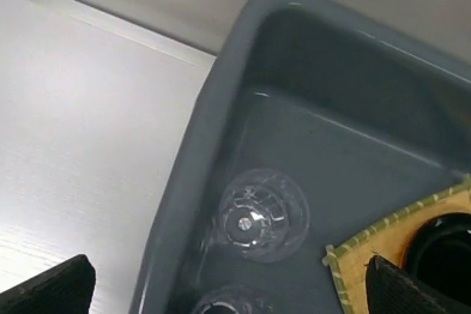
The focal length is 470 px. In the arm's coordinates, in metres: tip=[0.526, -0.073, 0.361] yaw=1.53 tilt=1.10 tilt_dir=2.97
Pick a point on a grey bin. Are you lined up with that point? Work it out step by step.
Grey bin: at (319, 95)
Where the gripper would land if lowered vertically: (164, 284)
Offset right in the image ≈ 0.168 m
Offset up in the image ≈ 0.211 m
Image right, in the arm's axes = (cos(yaw), sin(yaw)) = (cos(1.53), sin(1.53)) = (0.041, 0.999)
Image up, in the arm's axes = (-sin(yaw), cos(yaw)) = (-0.999, 0.041)
Move = offset right · image right + offset up · image up = 0.168 · (0.041, 0.999) + 0.211 · (-0.999, 0.041) = (-0.204, 0.176) m
New position = tip + move = (0.526, -0.073) + (-0.204, 0.176) = (0.322, 0.103) m
Distance to move = √((-0.204)² + 0.176²) = 0.269 m
Lined up (within 0.02 m)? 0.269 ≥ 0.02, so no
